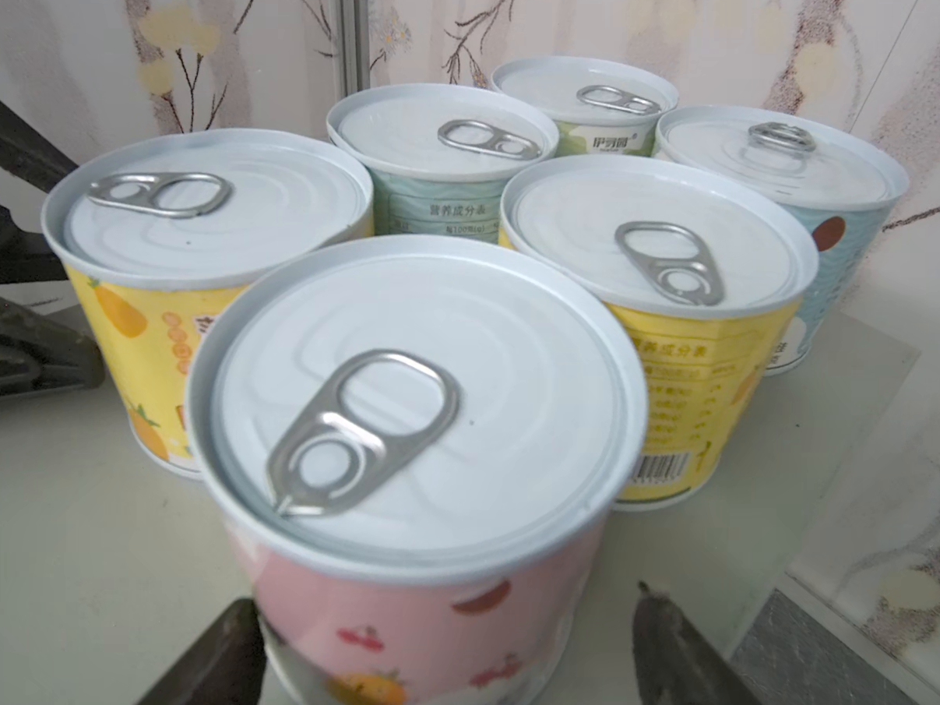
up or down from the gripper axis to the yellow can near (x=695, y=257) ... up
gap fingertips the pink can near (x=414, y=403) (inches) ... 1.6
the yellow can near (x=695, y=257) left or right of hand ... right
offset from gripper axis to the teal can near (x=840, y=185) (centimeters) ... 12.0 right, 5.2 up
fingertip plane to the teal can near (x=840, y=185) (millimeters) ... 98
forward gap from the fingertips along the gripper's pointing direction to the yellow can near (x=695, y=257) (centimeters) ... 5.4
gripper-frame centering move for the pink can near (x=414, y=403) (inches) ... 0.2 left, 1.5 up
